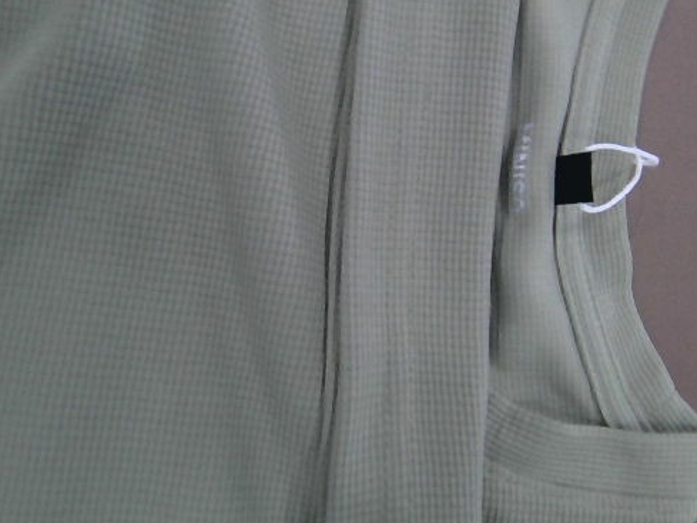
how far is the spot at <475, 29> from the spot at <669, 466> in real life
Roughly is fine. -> 14 cm
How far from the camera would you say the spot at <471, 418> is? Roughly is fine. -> 18 cm
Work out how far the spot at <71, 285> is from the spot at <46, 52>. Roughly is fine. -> 6 cm
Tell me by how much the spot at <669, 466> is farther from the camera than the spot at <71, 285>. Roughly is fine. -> 3 cm
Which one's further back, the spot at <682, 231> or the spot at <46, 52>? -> the spot at <682, 231>
